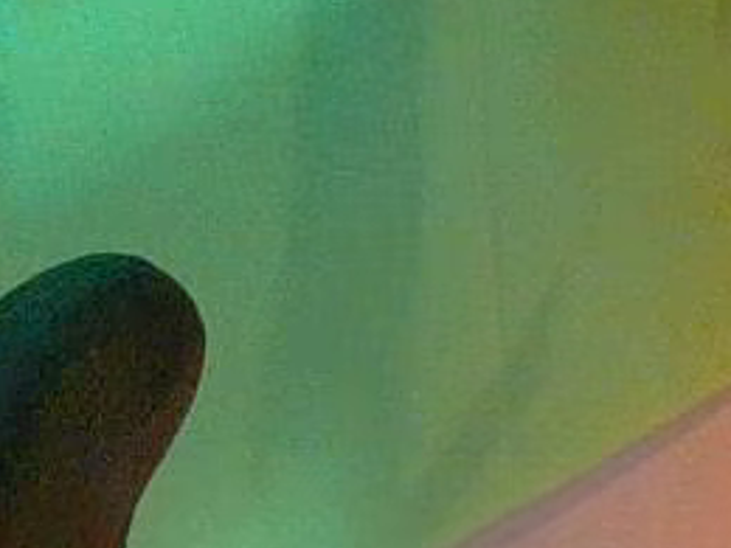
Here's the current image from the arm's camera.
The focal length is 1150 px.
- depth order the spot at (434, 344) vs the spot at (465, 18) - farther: the spot at (434, 344)
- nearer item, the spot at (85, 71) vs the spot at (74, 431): the spot at (74, 431)
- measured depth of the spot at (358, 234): 0.299 m
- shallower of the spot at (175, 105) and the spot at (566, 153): the spot at (175, 105)
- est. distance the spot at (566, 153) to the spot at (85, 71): 0.140 m
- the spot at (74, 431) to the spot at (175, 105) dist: 0.181 m
